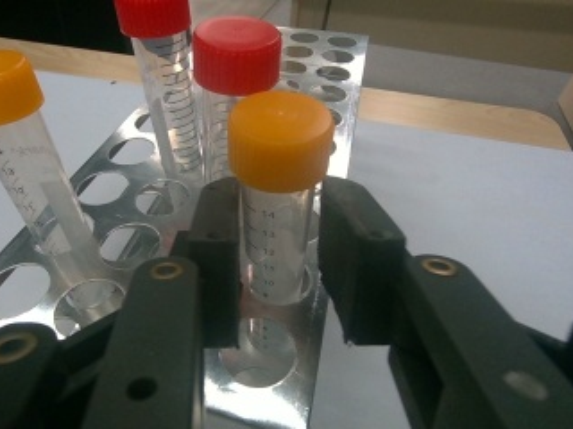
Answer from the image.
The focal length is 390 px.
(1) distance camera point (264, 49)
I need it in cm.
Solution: 8.6
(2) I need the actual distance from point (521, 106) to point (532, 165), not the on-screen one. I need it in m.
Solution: 1.902
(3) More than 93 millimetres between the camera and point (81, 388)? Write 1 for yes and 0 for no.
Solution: 0
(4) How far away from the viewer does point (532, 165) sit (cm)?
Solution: 29.9
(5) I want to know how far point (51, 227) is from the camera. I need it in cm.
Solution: 11.0
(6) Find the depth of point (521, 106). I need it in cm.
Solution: 190.2
